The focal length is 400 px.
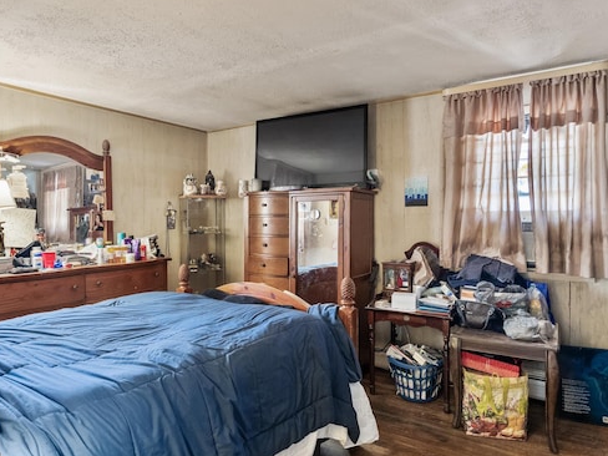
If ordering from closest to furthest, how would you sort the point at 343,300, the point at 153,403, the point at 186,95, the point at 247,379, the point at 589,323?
1. the point at 153,403
2. the point at 247,379
3. the point at 343,300
4. the point at 589,323
5. the point at 186,95

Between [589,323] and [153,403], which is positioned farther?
[589,323]

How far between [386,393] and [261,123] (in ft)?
9.11

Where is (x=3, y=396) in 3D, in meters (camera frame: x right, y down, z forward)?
(-0.88, 0.49, 1.21)

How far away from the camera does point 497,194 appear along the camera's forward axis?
294cm

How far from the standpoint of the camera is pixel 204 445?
1.39m

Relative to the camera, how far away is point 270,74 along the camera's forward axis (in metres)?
2.83

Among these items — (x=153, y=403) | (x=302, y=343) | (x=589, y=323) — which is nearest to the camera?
(x=153, y=403)

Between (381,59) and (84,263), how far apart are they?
109 inches

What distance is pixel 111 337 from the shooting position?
180 centimetres

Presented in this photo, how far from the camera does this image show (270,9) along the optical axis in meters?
1.93

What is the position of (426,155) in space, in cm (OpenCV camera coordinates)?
(104, -62, 335)

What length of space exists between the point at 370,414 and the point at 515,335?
1014 mm

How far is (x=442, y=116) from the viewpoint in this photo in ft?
10.5

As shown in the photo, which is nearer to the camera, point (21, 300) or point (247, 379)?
point (247, 379)

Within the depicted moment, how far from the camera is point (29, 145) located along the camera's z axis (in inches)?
128

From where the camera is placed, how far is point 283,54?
2474 mm

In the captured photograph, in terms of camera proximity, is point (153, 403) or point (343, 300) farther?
point (343, 300)

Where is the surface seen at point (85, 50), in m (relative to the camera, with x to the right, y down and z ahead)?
(-1.32, -1.08, 2.41)

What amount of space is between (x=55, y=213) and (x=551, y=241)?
390 cm

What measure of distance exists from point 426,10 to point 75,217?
324cm

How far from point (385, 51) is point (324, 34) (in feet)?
1.48

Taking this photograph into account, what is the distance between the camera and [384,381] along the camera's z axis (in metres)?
3.29
